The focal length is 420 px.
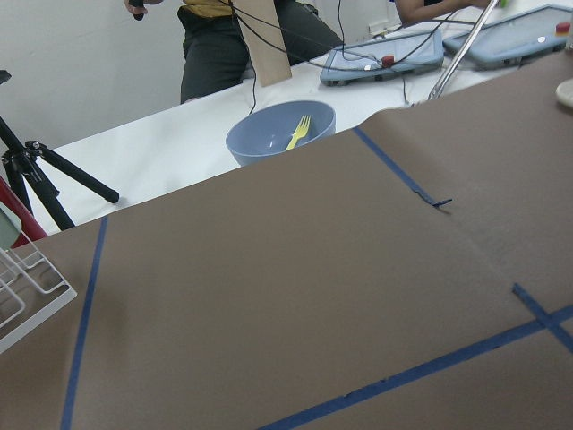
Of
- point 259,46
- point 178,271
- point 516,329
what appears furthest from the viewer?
point 259,46

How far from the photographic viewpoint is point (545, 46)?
0.844m

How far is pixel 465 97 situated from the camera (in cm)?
61.7

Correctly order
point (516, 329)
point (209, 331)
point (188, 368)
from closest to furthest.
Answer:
point (516, 329) < point (188, 368) < point (209, 331)

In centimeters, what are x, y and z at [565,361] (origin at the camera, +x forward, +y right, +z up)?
(29.3, 19.7, -10.2)

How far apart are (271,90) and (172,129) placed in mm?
282

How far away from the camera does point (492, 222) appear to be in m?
0.412

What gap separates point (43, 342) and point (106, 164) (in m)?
0.661

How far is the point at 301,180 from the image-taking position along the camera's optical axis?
0.556 metres

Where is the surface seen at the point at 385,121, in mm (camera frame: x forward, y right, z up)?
(615, 145, 142)

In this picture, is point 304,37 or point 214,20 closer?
point 304,37

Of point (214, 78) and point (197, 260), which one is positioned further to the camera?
point (214, 78)

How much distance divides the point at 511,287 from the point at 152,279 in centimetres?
36.6

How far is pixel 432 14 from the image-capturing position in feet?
4.479

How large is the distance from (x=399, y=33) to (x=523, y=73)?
58.5 centimetres

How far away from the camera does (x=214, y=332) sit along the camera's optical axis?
1.294 ft

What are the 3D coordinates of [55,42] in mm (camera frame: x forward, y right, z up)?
(2053, -1148, 866)

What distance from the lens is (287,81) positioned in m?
1.142

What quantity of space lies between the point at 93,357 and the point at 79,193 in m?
0.622

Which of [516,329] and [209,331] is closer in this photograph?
[516,329]

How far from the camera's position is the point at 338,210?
0.489 m

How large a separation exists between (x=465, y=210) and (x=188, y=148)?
2.283 feet

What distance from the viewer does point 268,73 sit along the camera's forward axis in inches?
44.96
